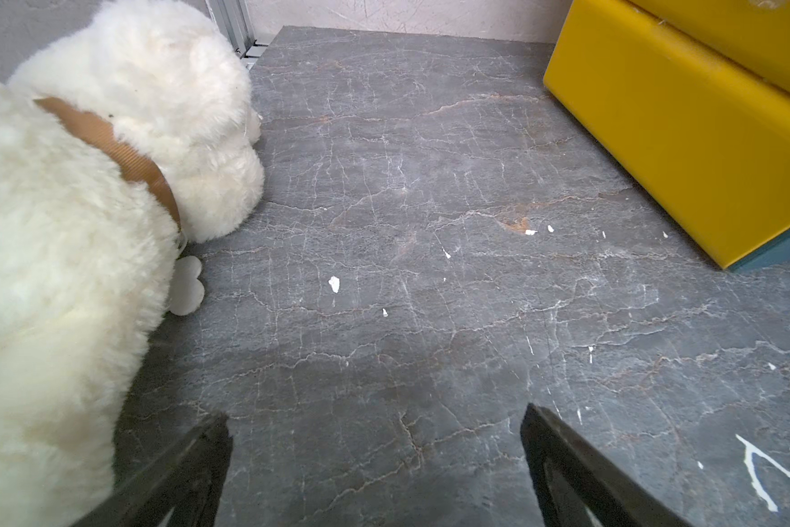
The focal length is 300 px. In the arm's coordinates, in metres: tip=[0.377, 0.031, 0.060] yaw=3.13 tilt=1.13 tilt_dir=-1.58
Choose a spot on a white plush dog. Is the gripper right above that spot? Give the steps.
White plush dog: at (60, 240)
Spot straight below the gripper: (378, 453)
Offset right in the picture ~ -0.109 m
Offset up in the picture ~ 0.050 m
Picture right, in the arm's axes = (cos(yaw), sin(yaw)) = (cos(3.13), sin(3.13)) = (-1.000, 0.012)
Picture up, in the arm's axes = (-sin(yaw), cos(yaw)) = (-0.012, -1.000)
Move = offset right * picture right + offset up * picture up = -0.109 * (-1.000, 0.012) + 0.050 * (-0.012, -1.000) = (0.108, -0.051) m
Goal = tip + move = (0.377, 0.031) + (0.108, -0.051) = (0.485, -0.020) m
Length of the move = sqrt(0.108**2 + (-0.051)**2) = 0.119 m
Lined up (within 0.02 m)? 0.119 >= 0.02, so no
